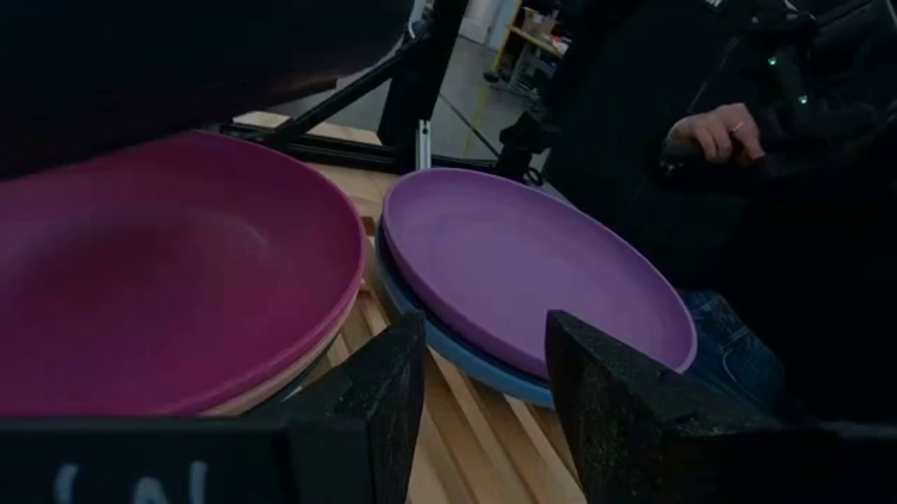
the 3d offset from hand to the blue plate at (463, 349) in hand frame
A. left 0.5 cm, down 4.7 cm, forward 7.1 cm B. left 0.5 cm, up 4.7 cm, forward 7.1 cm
A.
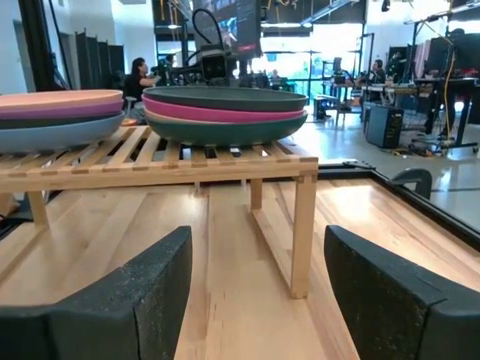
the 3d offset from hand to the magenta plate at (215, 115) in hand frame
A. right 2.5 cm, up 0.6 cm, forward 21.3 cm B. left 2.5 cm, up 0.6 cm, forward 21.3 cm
B.
